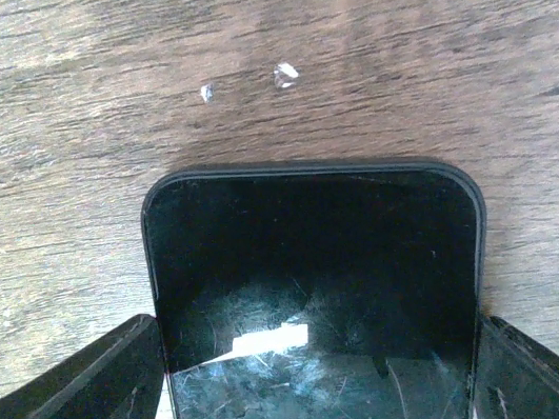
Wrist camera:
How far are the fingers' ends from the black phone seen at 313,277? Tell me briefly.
Measured from the fingertips, the black phone seen at 313,277 is 0.018 meters away.
